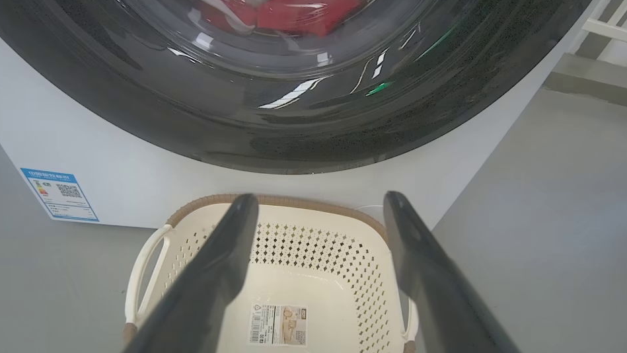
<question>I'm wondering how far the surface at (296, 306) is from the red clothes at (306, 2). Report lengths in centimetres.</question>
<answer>40.2cm</answer>
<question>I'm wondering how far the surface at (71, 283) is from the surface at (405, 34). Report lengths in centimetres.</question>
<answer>53.8cm</answer>
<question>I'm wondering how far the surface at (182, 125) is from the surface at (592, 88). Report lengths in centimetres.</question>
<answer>143.5cm</answer>
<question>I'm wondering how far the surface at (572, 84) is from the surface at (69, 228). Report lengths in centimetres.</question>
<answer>151.5cm</answer>
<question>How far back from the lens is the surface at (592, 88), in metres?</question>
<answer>1.117m</answer>
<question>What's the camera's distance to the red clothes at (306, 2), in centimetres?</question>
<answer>32.0cm</answer>
